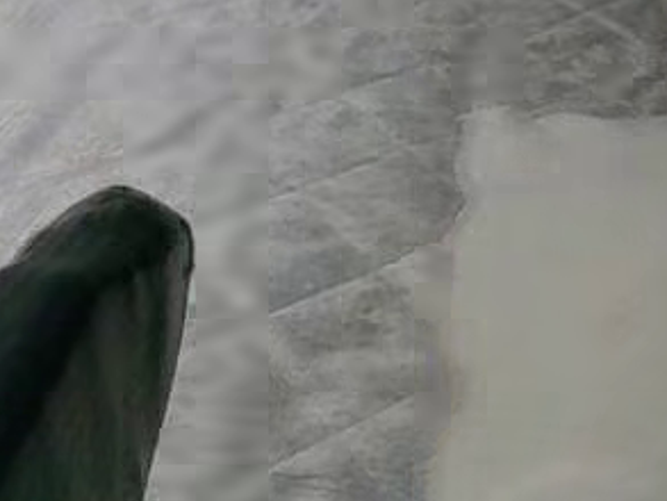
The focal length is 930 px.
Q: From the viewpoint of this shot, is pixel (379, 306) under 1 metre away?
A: yep
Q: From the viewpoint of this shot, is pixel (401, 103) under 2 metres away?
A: yep
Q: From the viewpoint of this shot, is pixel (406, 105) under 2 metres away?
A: yep
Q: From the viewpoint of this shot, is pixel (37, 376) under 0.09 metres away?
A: yep
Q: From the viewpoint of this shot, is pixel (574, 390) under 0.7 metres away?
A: yep
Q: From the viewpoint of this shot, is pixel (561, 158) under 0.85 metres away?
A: yep
